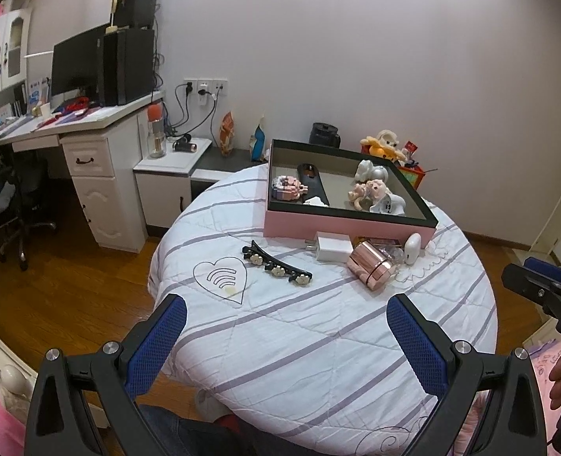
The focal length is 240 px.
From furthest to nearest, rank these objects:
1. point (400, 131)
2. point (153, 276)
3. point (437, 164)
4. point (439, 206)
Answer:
1. point (439, 206)
2. point (437, 164)
3. point (400, 131)
4. point (153, 276)

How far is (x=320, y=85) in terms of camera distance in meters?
1.062

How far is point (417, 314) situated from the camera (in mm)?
84

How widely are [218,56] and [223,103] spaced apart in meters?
0.264

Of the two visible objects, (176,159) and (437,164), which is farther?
(437,164)

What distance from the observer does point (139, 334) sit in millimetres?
73

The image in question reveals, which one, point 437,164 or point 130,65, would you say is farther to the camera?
point 437,164

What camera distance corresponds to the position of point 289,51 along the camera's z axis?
955 millimetres

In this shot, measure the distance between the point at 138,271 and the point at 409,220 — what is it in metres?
1.189

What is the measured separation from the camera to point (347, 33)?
2.843 ft

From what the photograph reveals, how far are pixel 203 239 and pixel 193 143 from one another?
3.073ft

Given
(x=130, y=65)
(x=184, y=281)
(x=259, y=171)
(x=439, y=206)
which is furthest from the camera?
(x=439, y=206)

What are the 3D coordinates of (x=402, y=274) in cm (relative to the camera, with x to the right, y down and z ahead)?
(17.9, 6.9, 31.8)

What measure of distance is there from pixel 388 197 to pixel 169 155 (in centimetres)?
104.8

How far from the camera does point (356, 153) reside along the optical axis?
500 millimetres

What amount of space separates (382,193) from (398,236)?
9.9 cm

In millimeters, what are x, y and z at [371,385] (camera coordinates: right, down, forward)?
(89, 157, 191)

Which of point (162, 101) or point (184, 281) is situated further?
point (162, 101)

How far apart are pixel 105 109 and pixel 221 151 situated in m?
0.661

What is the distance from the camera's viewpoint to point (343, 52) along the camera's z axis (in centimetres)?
93.8

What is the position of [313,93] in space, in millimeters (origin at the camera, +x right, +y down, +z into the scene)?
(165, -684, 1093)

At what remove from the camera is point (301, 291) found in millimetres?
277

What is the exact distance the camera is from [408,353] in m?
0.079
